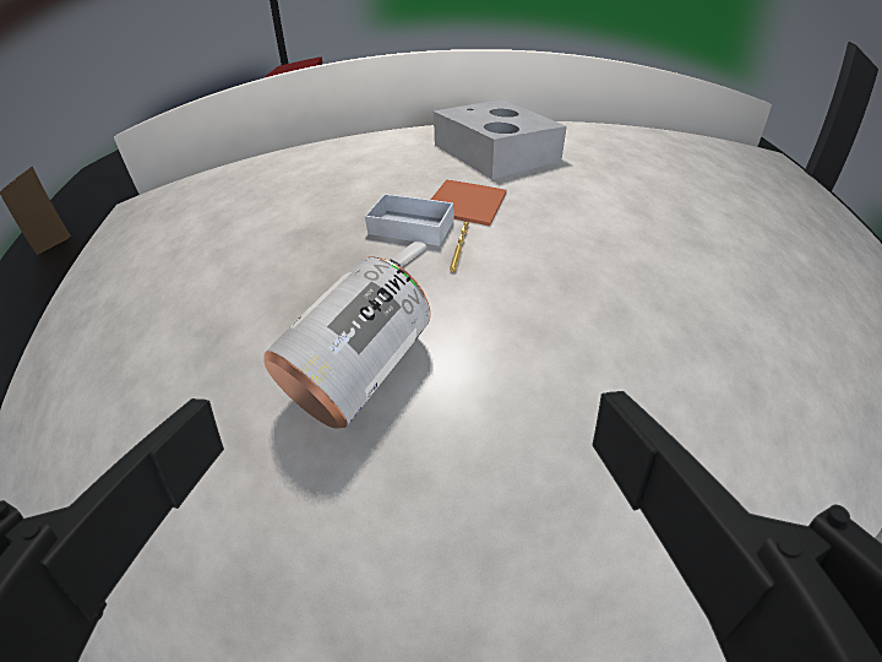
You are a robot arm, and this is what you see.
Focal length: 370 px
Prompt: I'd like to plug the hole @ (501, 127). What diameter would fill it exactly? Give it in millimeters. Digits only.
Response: 51

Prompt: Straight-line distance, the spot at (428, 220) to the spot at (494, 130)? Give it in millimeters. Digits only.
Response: 204

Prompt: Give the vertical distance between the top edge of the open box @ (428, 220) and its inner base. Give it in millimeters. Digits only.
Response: 23

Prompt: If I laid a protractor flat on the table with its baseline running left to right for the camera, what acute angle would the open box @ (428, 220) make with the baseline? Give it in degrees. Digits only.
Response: 19

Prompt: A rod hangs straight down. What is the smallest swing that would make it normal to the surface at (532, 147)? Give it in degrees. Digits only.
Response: 90

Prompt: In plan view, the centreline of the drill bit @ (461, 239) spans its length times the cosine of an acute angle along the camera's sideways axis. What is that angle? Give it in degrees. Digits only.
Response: 78

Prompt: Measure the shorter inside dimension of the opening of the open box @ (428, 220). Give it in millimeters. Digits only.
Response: 47

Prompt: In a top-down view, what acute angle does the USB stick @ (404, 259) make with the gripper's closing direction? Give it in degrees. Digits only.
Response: 48

